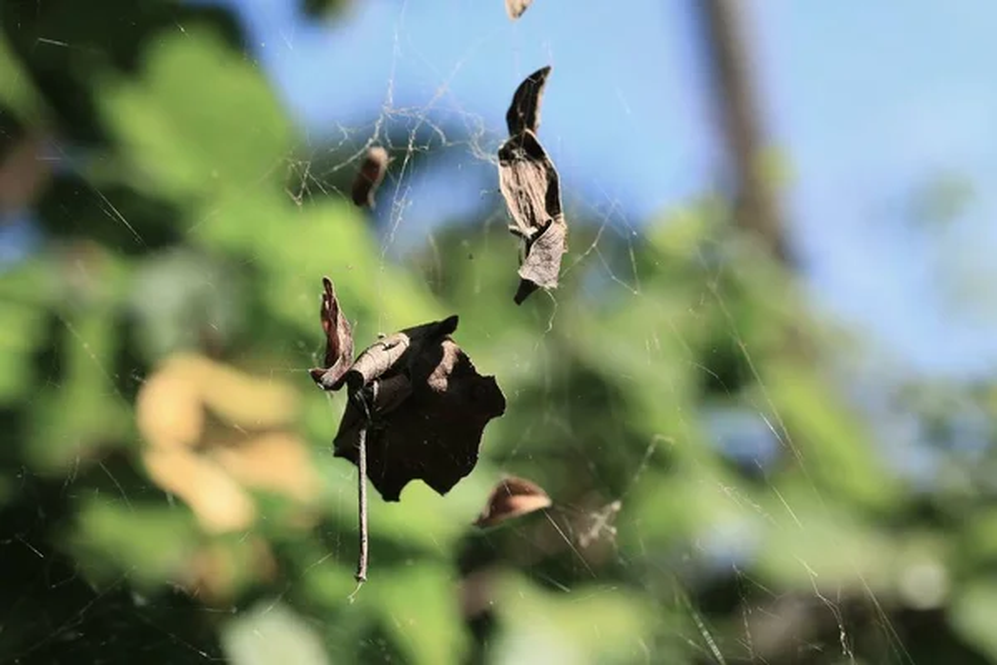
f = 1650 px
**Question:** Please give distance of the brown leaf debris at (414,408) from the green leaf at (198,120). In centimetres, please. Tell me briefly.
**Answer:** It comes to 24.2 centimeters.

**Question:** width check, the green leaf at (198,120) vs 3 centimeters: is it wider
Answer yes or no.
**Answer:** yes

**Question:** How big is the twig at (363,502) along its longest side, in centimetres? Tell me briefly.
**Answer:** close to 3.9 centimeters

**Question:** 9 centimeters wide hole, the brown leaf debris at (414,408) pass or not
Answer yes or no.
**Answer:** yes

